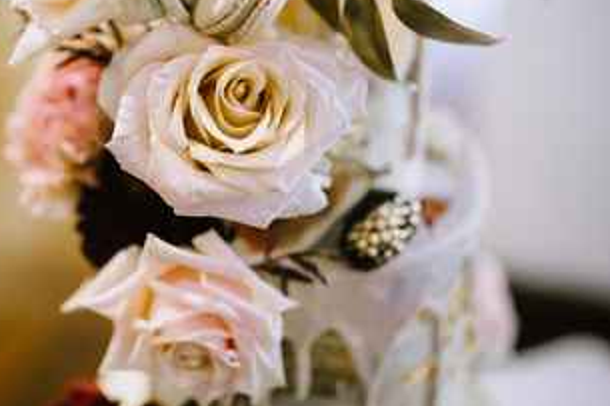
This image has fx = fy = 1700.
Find which of the middle cake tier at (387, 379) and the large open rose bloom at (231, 121) lies farther from the camera.
(A) the large open rose bloom
(B) the middle cake tier
B
What's the end-to-end length of the large open rose bloom at (231, 121)?
(A) 157 mm
(B) 86 mm
B
